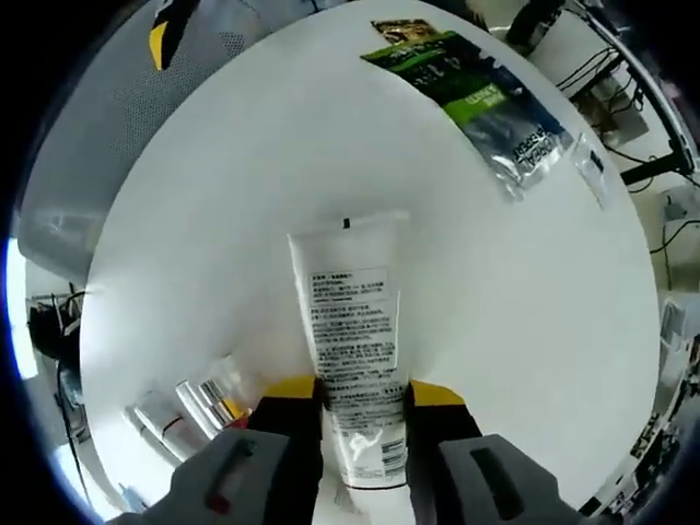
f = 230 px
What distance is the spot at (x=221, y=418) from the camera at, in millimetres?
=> 89
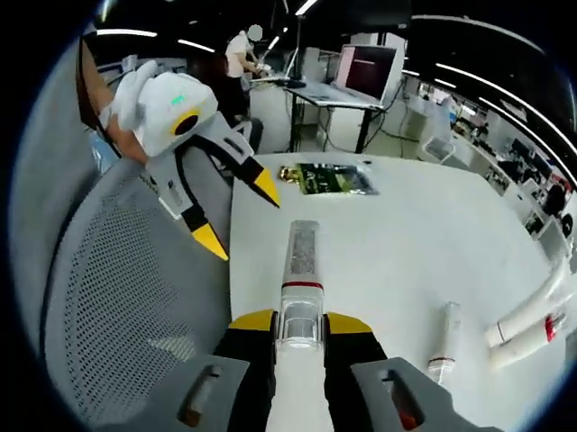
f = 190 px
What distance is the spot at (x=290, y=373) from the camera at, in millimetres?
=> 146
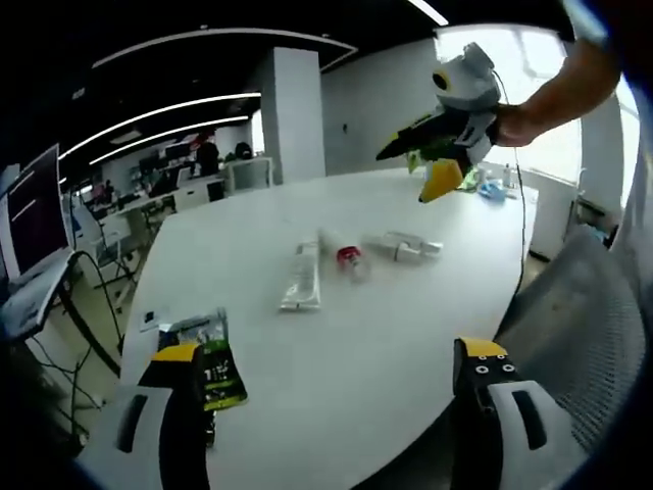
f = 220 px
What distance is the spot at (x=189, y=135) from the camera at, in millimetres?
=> 3941
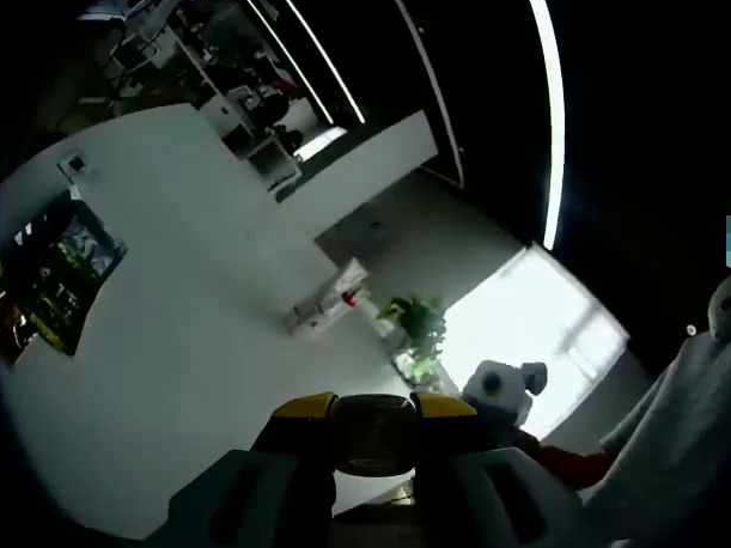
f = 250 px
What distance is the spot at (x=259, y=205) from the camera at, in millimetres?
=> 825
